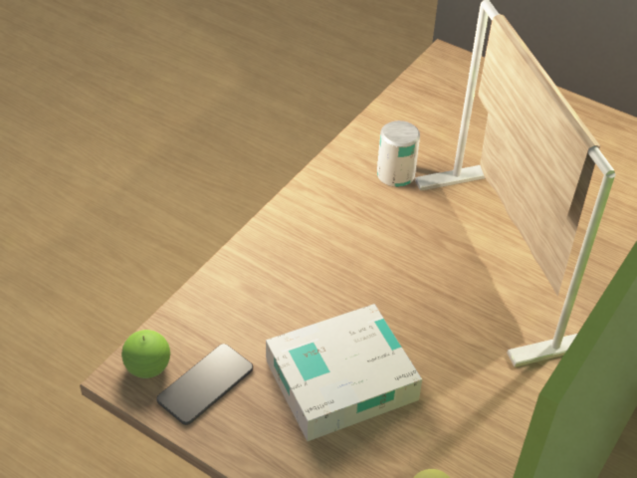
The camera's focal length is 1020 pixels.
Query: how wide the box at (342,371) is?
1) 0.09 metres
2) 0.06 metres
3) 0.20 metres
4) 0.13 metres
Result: 3) 0.20 metres
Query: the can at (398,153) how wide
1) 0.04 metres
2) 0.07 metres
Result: 2) 0.07 metres
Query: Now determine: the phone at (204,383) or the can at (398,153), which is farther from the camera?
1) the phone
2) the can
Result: 2) the can
